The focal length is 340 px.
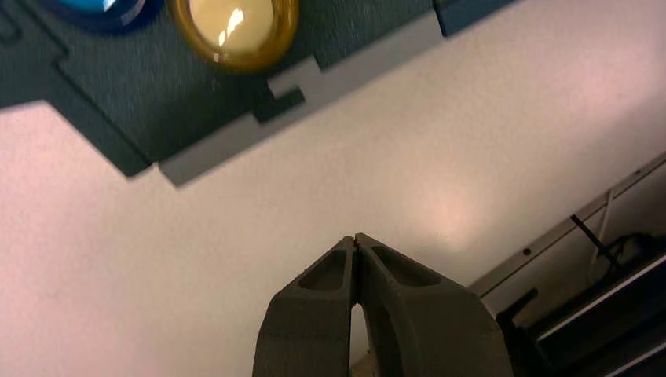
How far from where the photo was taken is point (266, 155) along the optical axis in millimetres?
211

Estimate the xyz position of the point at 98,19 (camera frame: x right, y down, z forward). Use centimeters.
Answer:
(-5.9, -4.3, 8.6)

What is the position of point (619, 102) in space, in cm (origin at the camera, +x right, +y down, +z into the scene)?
(19.5, -5.9, 22.8)

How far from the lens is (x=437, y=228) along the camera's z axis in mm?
266

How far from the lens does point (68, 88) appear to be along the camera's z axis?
0.10 meters

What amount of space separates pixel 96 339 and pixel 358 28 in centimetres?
31.6

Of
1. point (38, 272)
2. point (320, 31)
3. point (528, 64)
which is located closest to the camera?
point (320, 31)

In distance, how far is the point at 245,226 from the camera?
0.24 m

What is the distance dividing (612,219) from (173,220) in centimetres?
45.7

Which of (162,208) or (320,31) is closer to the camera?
(320,31)

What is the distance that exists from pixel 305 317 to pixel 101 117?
0.09 meters

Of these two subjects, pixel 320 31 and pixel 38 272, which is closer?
pixel 320 31

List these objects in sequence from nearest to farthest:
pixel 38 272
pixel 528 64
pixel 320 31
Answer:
pixel 320 31 → pixel 528 64 → pixel 38 272

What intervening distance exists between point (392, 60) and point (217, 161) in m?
0.07

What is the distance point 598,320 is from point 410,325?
1.113 feet

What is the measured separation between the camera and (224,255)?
248mm

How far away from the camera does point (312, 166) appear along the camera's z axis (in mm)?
220

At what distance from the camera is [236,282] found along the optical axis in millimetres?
265

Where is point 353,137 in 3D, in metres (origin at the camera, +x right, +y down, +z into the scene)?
(0.013, -0.033, 0.213)

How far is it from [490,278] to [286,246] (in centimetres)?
28.5

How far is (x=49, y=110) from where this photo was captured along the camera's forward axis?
0.583 ft

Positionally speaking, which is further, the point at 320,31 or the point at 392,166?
the point at 392,166

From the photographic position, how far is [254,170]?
0.21 metres
